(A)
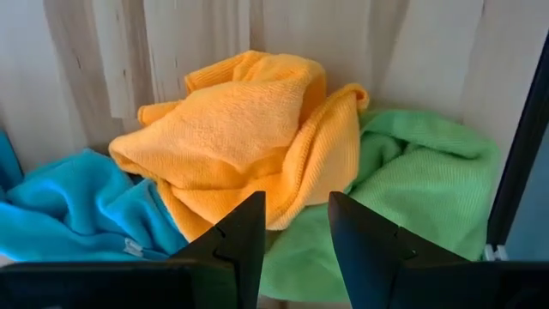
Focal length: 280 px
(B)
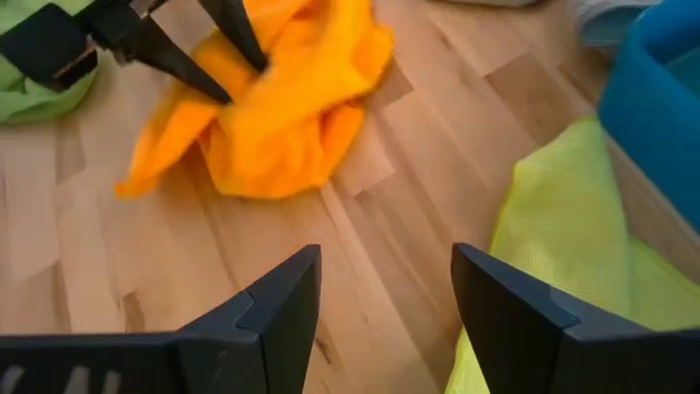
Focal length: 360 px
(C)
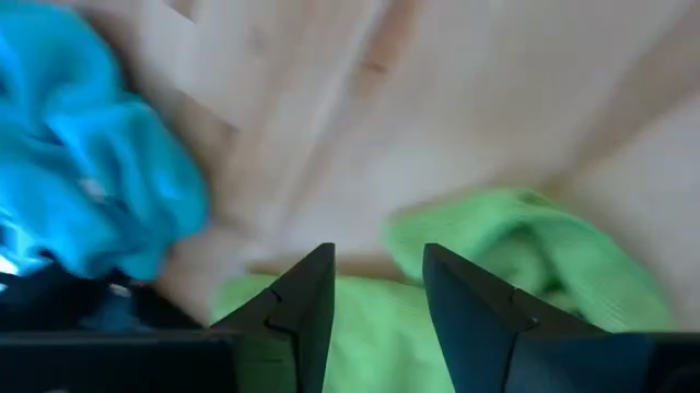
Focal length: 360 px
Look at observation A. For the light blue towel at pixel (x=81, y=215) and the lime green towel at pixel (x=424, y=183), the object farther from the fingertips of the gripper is the light blue towel.
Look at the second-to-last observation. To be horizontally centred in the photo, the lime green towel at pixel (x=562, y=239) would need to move left.
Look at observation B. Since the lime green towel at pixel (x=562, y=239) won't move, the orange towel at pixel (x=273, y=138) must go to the right in the image to meet it.
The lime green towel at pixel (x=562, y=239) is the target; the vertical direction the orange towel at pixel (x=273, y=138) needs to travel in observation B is down.
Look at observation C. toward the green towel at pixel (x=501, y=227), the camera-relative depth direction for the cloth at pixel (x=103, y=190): closer
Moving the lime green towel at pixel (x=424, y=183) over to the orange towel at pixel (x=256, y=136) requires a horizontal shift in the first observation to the left.
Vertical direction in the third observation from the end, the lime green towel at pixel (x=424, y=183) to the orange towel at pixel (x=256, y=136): up.
